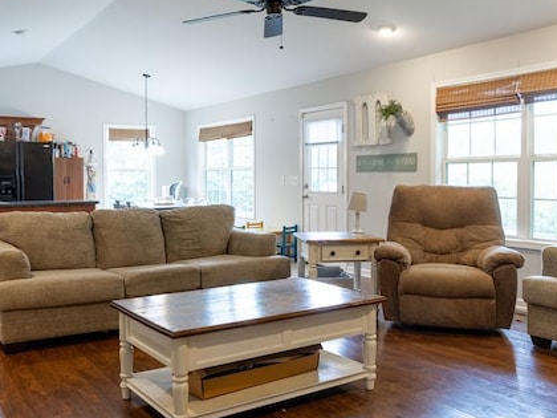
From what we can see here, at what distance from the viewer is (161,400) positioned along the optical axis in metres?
2.53

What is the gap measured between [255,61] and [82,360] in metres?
4.32

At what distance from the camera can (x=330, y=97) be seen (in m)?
6.58

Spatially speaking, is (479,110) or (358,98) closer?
(479,110)

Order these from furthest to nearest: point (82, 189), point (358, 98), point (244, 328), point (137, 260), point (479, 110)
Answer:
point (82, 189)
point (358, 98)
point (479, 110)
point (137, 260)
point (244, 328)

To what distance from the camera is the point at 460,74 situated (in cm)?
523

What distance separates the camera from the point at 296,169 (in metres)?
7.20

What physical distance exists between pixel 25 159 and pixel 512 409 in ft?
22.3

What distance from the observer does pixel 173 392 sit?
94.7 inches

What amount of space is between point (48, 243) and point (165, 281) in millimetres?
941

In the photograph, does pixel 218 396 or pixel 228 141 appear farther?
pixel 228 141

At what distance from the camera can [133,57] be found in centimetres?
721

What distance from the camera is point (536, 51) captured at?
468cm

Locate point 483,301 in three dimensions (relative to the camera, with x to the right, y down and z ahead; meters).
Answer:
(1.43, 0.65, 3.99)

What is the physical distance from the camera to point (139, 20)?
586cm

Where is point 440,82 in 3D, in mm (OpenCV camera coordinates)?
(1571, -1230, 5390)

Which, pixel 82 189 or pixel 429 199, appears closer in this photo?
pixel 429 199

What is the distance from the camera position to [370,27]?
512cm

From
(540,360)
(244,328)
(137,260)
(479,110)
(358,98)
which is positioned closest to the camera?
(244,328)

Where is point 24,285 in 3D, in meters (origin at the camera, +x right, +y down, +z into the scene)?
(-1.67, 0.51, 3.48)

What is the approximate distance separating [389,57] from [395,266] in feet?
8.43

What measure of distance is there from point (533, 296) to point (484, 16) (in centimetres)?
229

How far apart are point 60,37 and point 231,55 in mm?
2253
